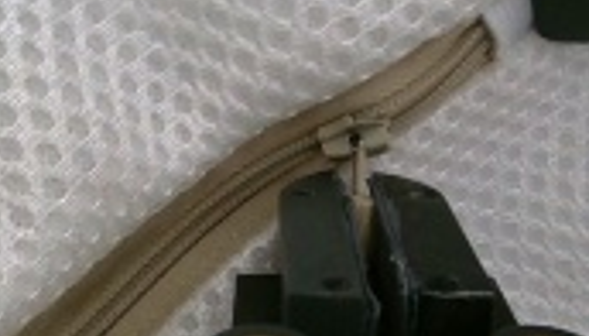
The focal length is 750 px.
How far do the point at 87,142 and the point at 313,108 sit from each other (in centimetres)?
3.2

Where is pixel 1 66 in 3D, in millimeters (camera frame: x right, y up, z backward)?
(-42, 14, -108)

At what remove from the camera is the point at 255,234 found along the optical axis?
0.11m

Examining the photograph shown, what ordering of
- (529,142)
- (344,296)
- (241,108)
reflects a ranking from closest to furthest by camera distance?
(344,296)
(241,108)
(529,142)

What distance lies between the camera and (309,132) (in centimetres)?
10.5

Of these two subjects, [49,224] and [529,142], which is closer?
[49,224]

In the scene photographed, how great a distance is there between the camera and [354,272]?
0.08 m

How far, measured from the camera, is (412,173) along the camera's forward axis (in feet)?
0.39

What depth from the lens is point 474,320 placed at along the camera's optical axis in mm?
76

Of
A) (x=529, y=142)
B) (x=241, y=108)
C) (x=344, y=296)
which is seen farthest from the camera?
(x=529, y=142)

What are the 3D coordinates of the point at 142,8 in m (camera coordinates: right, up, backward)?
(-0.023, 0.023, -0.112)

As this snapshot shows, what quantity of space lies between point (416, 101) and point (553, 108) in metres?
0.03

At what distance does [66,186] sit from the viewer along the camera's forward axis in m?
0.10

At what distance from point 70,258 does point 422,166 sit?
56mm

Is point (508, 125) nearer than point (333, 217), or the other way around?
point (333, 217)

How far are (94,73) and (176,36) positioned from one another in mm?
13

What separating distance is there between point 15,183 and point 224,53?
3.5cm

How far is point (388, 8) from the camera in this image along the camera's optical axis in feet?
0.36

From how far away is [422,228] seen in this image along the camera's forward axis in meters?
0.09

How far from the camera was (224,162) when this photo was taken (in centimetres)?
10.4

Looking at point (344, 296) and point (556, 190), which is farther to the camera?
point (556, 190)

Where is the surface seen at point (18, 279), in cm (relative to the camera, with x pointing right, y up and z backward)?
(-3.5, -1.4, -9.3)
